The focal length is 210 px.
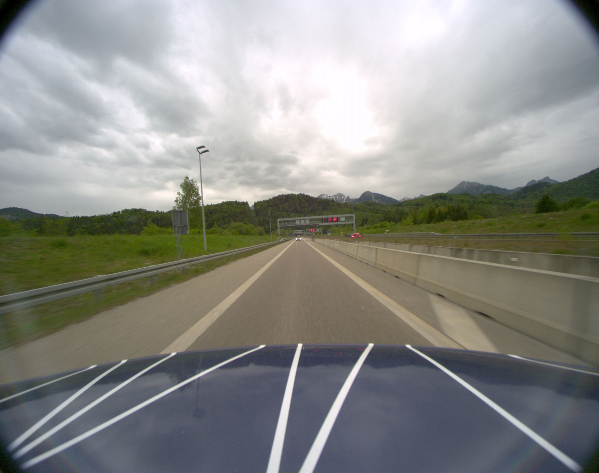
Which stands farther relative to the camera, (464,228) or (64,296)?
(464,228)

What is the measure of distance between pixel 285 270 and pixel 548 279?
8703 millimetres

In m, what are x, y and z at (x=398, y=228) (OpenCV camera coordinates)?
(27.62, -2.87, 59.67)

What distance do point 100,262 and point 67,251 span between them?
1.82m

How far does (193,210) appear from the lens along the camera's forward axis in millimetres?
36244

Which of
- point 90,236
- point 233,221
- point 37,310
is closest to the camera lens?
point 37,310

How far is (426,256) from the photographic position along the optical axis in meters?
10.5

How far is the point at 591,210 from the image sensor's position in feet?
69.1

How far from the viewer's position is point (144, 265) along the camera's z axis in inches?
499

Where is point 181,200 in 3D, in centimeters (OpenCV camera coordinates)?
(-2111, -687, 3740)

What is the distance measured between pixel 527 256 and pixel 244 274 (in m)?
9.84

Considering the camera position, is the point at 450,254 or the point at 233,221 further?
the point at 233,221

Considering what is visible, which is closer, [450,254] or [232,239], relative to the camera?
[450,254]

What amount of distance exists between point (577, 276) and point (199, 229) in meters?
38.5

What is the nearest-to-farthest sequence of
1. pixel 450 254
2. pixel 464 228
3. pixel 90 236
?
1. pixel 450 254
2. pixel 90 236
3. pixel 464 228

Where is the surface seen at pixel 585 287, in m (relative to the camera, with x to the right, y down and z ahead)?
(6.27, 1.07, 4.64)

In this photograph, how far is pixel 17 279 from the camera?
7289 millimetres

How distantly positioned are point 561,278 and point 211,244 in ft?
87.4

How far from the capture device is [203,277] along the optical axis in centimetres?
923

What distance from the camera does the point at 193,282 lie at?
8438 millimetres

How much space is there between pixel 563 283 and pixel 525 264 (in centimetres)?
94

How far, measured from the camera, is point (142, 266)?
12.3 m

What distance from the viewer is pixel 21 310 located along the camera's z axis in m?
3.73
